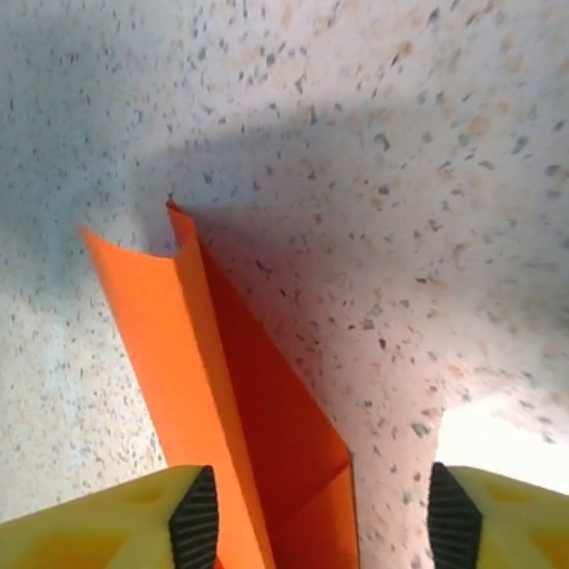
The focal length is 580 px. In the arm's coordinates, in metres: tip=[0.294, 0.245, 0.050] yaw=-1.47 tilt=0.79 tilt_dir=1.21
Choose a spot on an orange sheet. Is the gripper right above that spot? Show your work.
Orange sheet: pixel (291, 535)
Going straight down, the gripper lands at: (457, 417)
Error right in the image ≈ -0.041 m
Error up in the image ≈ -0.040 m
Image right, in the arm's axes = (cos(yaw), sin(yaw)) = (cos(-1.47), sin(-1.47)) = (0.101, -0.995)
Image up, in the arm's axes = (-sin(yaw), cos(yaw)) = (0.995, 0.101)
Move = error right × image right + error up × image up = -0.041 × (0.101, -0.995) + (-0.040) × (0.995, 0.101) = (-0.044, 0.037) m
Target = tip + move = (0.294, 0.245) + (-0.044, 0.037) = (0.250, 0.282) m
Length of the move = √((-0.044)² + 0.037²) = 0.057 m
Lined up (within 0.02 m)? 0.057 ≥ 0.02, so no
